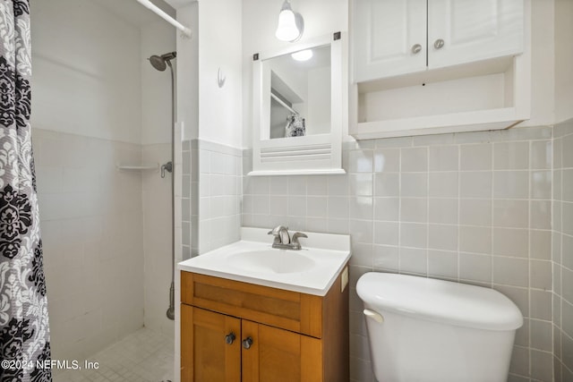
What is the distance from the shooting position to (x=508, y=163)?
949mm

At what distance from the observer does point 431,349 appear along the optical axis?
0.80 m

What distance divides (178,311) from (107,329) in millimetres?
898

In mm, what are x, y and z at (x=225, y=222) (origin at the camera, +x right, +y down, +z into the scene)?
(-339, 173, 1302)

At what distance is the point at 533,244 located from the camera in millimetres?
925

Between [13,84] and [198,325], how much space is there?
3.22 ft

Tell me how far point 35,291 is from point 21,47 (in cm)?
69

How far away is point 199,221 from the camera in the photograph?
1.13 metres

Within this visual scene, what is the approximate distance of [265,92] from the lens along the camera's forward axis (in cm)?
137

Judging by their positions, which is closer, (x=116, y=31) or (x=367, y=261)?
(x=367, y=261)

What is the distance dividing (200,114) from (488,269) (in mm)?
1446

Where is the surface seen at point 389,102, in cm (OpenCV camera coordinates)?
(49, -42, 111)

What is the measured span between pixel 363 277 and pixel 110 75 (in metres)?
1.99

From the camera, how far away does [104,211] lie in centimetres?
155

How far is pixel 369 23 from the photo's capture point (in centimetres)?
96

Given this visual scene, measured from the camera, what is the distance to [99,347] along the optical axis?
1.51m

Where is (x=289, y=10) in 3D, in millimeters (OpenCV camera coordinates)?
(15, -886, 1154)

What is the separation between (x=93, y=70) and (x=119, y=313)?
1.62m

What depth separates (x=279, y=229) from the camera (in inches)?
47.8

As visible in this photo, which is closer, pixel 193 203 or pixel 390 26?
pixel 390 26

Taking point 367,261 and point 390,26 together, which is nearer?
point 390,26
